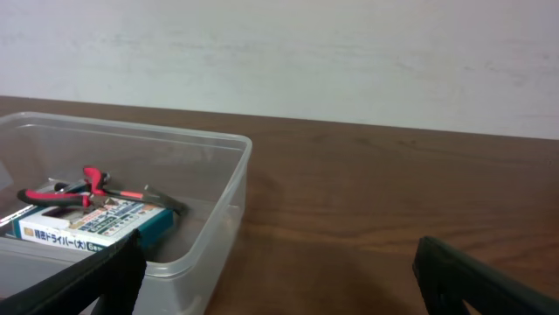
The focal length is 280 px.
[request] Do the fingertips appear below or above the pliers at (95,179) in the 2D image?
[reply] below
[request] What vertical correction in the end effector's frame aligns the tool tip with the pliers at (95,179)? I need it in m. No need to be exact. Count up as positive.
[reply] -0.10
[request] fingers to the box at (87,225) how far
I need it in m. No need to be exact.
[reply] 0.26
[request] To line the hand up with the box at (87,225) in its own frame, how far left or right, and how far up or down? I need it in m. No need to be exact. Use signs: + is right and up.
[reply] [-0.19, -0.10]
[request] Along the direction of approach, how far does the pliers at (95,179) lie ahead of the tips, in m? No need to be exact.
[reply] 0.23
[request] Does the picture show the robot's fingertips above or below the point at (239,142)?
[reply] below
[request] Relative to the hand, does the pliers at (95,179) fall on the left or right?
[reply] left
